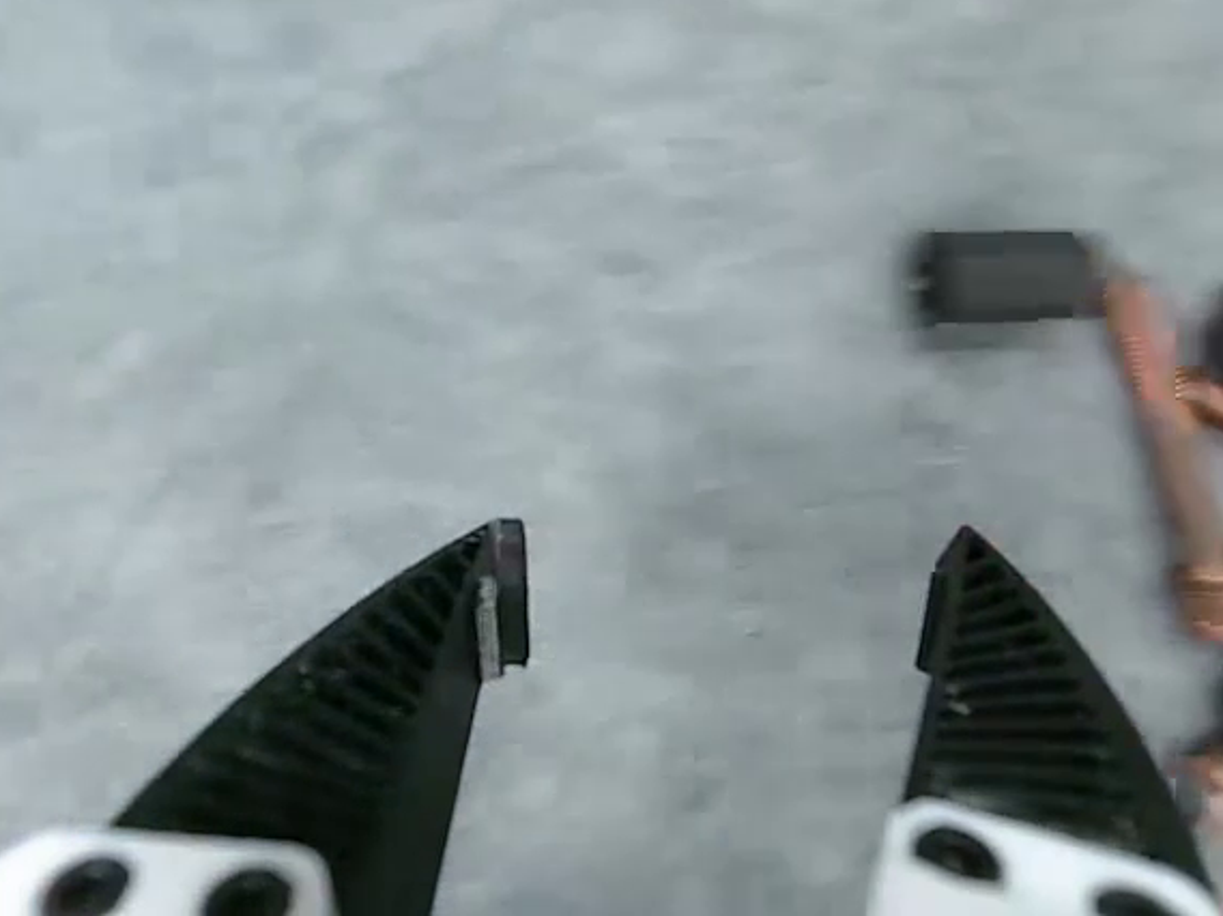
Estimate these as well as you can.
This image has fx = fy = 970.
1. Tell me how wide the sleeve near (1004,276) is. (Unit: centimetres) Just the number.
1.8
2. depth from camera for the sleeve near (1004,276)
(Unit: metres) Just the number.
0.187
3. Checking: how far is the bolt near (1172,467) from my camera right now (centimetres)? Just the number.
20.8
